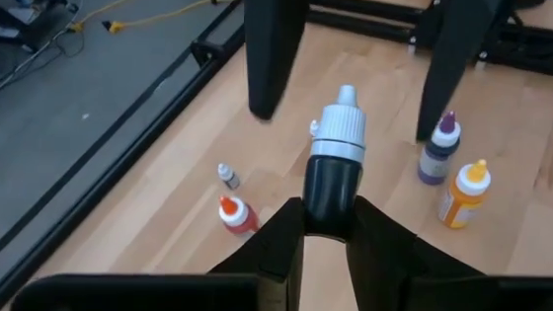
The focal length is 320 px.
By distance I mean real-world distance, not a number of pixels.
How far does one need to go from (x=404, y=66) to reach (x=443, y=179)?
0.705ft

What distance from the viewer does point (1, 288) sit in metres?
0.44

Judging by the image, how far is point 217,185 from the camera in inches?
18.51

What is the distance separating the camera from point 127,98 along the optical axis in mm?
2112

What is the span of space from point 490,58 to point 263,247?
53.5 centimetres

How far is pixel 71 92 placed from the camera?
2299mm

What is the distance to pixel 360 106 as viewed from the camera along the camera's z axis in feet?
1.60

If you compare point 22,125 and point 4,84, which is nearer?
point 22,125

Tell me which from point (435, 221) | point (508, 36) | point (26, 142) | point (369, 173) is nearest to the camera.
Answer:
point (435, 221)

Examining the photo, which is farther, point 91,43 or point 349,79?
point 91,43

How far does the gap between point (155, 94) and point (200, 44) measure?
158.3cm

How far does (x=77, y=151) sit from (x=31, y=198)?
0.34 m

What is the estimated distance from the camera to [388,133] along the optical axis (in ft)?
1.47

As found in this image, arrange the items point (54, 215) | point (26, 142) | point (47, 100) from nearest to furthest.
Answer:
point (54, 215)
point (26, 142)
point (47, 100)

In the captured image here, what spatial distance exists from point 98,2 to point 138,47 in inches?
39.80

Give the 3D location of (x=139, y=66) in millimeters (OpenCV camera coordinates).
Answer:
(-949, -618, 2280)

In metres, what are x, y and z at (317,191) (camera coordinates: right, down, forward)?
(0.013, 0.011, 0.099)

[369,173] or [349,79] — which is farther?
[349,79]

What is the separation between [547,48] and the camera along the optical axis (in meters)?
0.43

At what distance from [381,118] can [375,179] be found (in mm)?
102

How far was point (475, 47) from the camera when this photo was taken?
0.09m

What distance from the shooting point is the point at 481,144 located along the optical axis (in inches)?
15.84

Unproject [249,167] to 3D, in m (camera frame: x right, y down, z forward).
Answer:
(-0.039, 0.018, 0.474)
